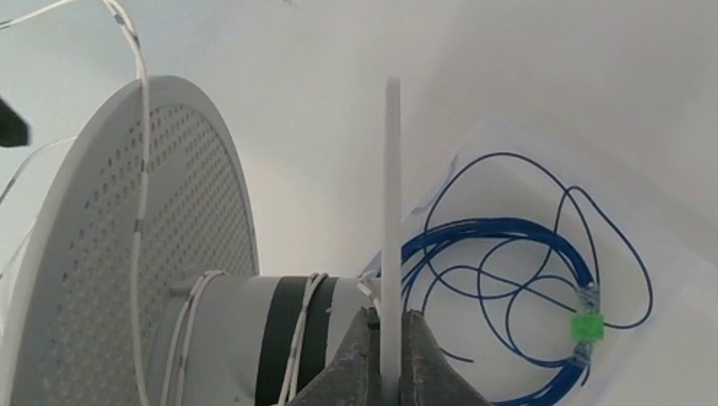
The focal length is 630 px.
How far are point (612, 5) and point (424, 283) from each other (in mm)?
239

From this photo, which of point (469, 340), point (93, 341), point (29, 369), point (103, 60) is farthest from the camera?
point (103, 60)

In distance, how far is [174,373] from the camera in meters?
0.161

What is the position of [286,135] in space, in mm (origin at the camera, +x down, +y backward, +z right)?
(-44, -428, -48)

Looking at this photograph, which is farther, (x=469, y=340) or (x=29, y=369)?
(x=469, y=340)

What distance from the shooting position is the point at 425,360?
10.7 cm

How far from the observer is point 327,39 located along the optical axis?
447mm

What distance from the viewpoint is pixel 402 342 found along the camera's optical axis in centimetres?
11.5

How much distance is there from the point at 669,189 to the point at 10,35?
0.468 metres

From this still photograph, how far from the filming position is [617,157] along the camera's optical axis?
1.323ft

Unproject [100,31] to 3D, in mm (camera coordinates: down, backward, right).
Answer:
(-121, -465, -182)

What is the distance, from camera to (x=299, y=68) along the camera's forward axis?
0.443m

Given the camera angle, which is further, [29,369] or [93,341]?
[93,341]

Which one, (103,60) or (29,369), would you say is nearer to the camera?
(29,369)

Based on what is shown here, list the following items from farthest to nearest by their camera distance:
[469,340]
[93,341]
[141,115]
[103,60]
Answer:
[103,60]
[469,340]
[141,115]
[93,341]

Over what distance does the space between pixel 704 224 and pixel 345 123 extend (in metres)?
0.241

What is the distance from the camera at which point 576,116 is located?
41.4 cm

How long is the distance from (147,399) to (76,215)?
5.3 cm

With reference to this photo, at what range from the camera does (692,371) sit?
1.173ft

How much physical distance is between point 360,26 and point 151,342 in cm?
33.3

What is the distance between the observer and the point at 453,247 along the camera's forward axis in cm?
38.9

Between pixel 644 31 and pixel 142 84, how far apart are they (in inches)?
14.89

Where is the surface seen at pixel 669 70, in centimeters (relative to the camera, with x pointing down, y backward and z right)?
(-9.0, -41.9, 21.2)
